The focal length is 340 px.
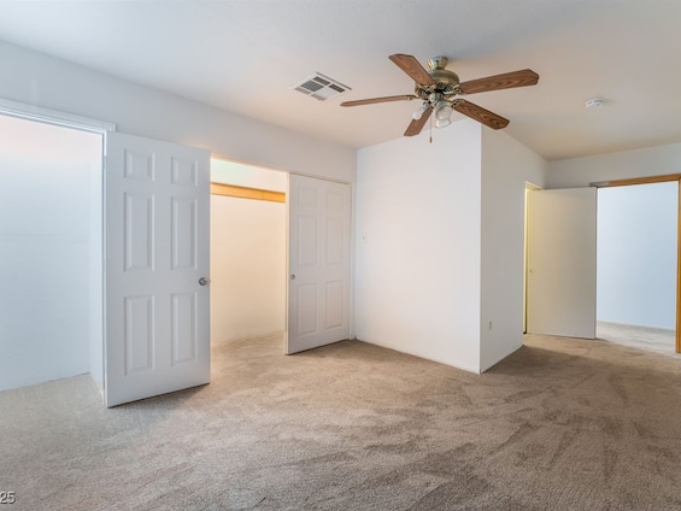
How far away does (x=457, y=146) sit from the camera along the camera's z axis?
3.66 metres

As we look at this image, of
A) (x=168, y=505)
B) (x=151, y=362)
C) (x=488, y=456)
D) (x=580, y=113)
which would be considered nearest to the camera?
(x=168, y=505)

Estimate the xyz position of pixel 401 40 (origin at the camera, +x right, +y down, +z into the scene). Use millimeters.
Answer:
(385, -1359, 2182)

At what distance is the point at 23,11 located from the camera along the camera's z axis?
1945 mm

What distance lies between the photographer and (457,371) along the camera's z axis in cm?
354

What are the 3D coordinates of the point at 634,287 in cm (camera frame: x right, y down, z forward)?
(478, 52, 572)

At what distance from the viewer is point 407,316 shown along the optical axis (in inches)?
164

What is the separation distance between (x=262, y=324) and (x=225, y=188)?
2.00m

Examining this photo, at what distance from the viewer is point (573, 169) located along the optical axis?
5.11 meters

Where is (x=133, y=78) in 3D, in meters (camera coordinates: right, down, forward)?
(-1.67, -1.42, 2.72)

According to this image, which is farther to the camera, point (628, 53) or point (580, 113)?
point (580, 113)

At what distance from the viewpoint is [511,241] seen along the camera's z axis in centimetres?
413

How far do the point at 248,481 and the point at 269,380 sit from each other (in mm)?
1412

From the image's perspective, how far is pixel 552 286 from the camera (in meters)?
5.02

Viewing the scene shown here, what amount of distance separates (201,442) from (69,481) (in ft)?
2.23

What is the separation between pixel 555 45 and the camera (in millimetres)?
2239

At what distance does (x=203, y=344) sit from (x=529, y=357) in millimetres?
3601

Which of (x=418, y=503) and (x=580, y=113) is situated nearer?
(x=418, y=503)

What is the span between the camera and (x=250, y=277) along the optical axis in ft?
16.1

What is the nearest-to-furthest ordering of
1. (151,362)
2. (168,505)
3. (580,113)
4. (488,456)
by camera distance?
(168,505) < (488,456) < (151,362) < (580,113)

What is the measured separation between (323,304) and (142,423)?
2.42 meters

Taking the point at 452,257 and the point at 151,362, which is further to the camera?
the point at 452,257

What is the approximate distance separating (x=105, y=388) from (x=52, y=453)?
1.99ft
